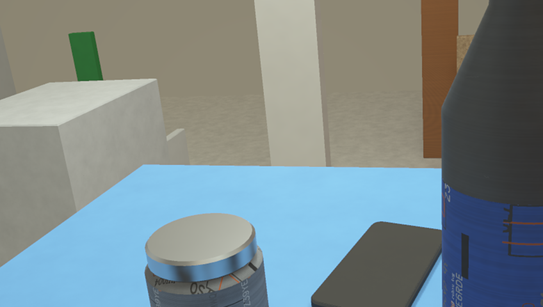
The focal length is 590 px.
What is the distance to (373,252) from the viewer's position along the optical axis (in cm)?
52.7

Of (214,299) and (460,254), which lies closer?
(460,254)

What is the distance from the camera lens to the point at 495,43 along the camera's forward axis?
268mm

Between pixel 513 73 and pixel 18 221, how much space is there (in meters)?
1.784

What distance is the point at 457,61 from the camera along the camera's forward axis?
272.8cm

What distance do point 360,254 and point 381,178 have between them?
0.206 meters

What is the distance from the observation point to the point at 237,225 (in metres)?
0.398

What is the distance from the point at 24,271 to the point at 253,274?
1.010 feet

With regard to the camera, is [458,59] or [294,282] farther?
[458,59]

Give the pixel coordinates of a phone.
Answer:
[382, 268]

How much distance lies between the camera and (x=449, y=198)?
0.299m

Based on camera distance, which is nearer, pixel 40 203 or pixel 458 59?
pixel 40 203

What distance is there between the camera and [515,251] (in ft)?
0.910

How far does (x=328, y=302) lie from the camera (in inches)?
18.08

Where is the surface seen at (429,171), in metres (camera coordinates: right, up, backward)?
(0.194, -0.022, -0.723)

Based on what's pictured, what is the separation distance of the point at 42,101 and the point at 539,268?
191.6cm

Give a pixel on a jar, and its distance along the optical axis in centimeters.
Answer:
(205, 263), 35.6 centimeters

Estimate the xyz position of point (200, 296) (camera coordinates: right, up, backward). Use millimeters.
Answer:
(-44, -87, -359)

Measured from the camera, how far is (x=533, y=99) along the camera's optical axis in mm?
257
